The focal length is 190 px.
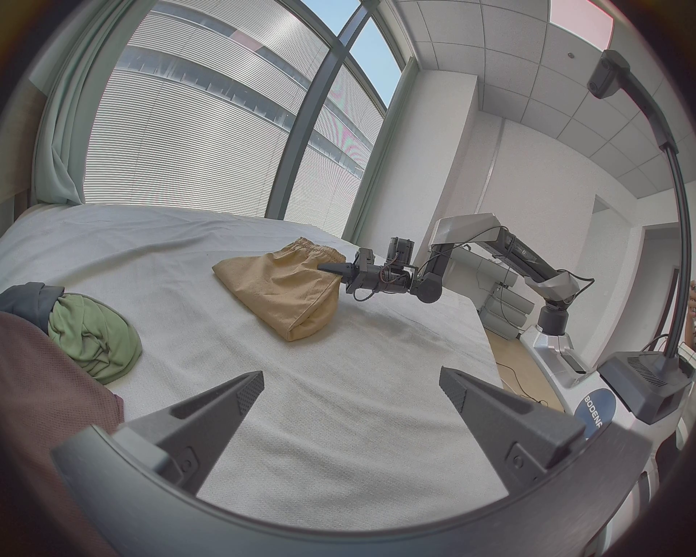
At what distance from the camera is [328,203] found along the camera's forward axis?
1.817 metres

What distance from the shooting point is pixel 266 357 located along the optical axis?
22.2 centimetres

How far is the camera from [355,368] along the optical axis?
0.866 feet

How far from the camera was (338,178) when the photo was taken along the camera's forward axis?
176.4cm

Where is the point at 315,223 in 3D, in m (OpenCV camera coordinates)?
(-0.321, -0.546, 1.810)

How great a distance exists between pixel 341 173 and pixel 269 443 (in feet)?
6.665

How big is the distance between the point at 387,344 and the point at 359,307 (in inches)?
5.01

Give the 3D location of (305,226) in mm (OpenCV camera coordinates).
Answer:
(-350, -430, 1500)

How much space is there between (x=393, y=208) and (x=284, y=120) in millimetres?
1417

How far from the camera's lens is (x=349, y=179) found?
1.884 meters

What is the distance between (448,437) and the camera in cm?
18.1

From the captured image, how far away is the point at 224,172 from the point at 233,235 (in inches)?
27.48

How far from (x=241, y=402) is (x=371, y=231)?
2230 mm

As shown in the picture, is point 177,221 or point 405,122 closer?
point 177,221

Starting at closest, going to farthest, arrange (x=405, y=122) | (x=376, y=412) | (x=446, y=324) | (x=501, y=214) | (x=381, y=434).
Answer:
(x=381, y=434), (x=376, y=412), (x=446, y=324), (x=405, y=122), (x=501, y=214)

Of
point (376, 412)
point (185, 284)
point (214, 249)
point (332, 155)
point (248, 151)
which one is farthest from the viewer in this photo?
point (332, 155)

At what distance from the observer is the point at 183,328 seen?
19.6cm

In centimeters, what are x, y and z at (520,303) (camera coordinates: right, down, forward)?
(215.7, 30.9, 182.5)

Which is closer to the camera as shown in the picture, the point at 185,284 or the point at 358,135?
the point at 185,284

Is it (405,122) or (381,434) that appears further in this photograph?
(405,122)

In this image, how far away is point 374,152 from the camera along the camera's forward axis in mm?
1861

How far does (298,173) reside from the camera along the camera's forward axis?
1372 mm

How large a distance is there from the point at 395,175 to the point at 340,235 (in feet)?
3.117
